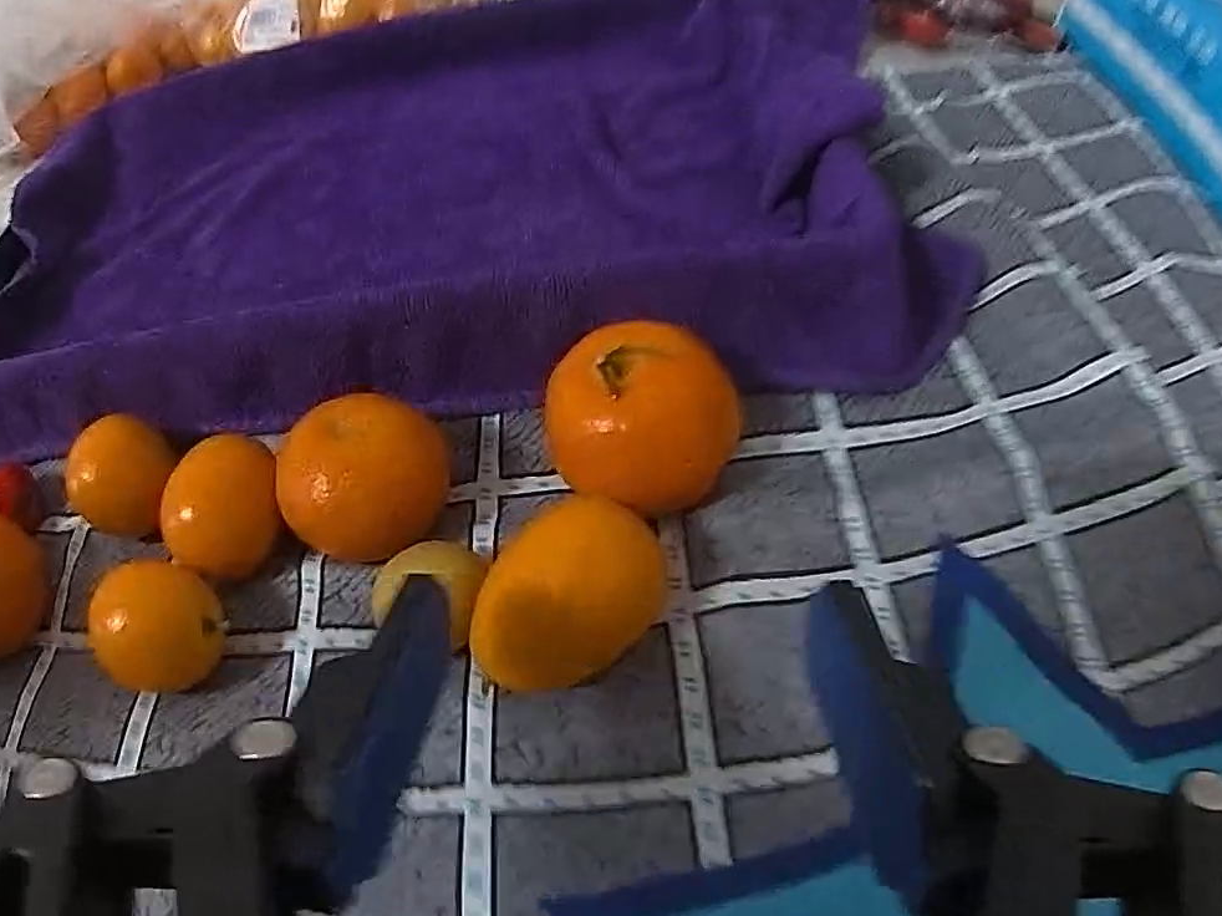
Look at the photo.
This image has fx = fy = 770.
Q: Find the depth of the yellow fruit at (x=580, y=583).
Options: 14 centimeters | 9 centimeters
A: 14 centimeters
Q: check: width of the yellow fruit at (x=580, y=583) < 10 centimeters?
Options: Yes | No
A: Yes
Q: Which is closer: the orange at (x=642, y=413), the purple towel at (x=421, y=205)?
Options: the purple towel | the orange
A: the orange
